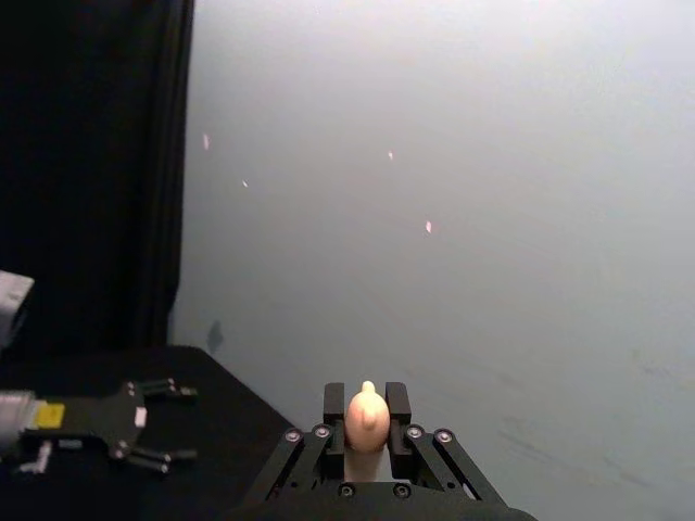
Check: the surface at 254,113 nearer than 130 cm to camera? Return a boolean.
true
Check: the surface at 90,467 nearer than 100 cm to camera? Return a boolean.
true
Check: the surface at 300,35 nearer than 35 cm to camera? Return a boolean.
false
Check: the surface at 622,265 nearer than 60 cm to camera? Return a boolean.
true
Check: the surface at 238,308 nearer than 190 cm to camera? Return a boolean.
true
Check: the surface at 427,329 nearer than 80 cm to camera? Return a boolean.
true
